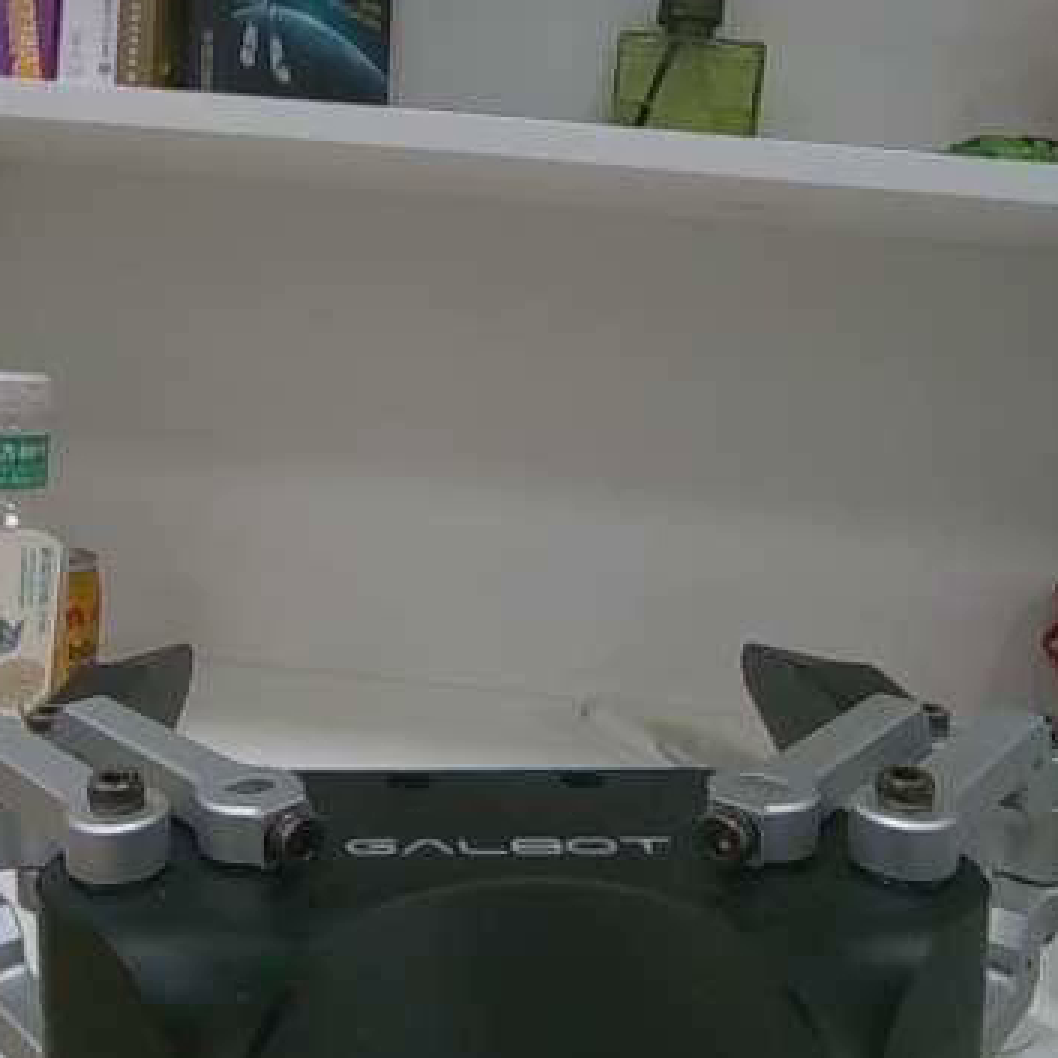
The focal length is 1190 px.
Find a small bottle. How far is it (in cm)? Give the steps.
Position in the image: (708, 88)
Edges: (620, 54), (763, 66)
Size in pixels = sqrt((763 - 620)^2 + (66 - 54)^2) = 144 px
Physical size ≈ 8.5 cm
Depth = focal length * physical size / size in pixels = 1190 * 8.5 / 144 = 70.2 cm
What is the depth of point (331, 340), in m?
0.77
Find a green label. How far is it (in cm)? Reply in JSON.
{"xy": [22, 457], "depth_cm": 58.0}
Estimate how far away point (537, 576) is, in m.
0.78
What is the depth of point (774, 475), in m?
0.77
